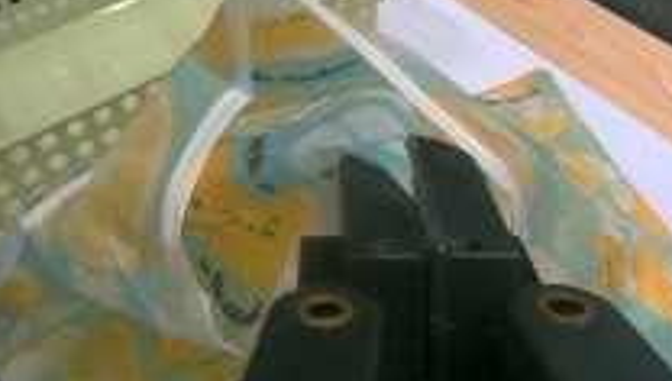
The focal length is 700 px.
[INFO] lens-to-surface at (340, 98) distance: 136 millimetres
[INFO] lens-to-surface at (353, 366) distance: 64 millimetres
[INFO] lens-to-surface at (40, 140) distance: 345 millimetres
